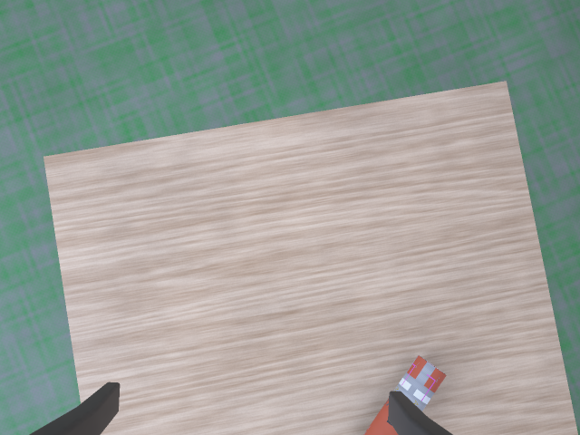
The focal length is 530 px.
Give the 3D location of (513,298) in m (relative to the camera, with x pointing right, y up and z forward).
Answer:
(0.131, -0.047, 0.308)

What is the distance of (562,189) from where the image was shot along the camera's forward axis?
0.314m

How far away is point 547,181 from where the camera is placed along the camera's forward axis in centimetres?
31.4

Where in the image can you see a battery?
(413, 387)

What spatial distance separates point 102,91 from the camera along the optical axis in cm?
30.7

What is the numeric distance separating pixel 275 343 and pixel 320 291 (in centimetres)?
3.9

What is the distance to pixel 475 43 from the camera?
318mm

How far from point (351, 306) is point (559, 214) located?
136 mm

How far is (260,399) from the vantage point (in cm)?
29.9

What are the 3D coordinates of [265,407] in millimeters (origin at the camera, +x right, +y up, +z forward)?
(-14, -107, 298)

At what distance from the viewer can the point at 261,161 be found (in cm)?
30.7

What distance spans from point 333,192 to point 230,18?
0.120 metres

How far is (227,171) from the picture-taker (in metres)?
0.306

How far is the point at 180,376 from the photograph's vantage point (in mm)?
298

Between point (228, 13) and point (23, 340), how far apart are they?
22.2 centimetres
